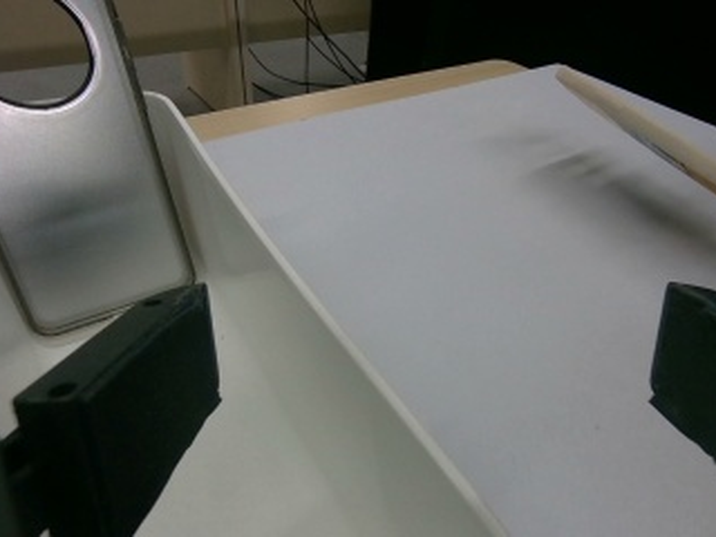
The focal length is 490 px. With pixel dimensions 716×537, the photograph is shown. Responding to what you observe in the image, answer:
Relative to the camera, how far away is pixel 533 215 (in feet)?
1.19

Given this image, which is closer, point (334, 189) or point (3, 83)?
point (334, 189)

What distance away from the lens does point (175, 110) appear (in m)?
0.24

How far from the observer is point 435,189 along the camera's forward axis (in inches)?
15.02

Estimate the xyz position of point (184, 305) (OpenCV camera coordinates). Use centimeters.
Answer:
(-3.0, 0.6, 8.7)

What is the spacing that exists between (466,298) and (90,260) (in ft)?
0.66

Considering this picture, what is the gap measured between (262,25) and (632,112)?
154.5 cm

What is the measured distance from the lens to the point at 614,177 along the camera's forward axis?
0.41 m

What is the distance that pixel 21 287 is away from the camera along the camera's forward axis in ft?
0.78

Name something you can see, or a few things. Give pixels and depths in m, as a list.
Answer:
- stand (66, 191): 0.236 m

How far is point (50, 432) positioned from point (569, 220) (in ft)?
1.19

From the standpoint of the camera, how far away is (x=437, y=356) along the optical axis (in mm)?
255

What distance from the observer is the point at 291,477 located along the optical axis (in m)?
0.20

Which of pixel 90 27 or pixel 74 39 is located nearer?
pixel 90 27

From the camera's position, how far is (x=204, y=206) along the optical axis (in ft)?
0.77

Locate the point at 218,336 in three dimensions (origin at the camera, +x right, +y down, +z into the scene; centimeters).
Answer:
(-7.2, 3.6, 26.0)

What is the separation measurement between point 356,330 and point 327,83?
2040mm

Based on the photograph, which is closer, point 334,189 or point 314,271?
point 314,271
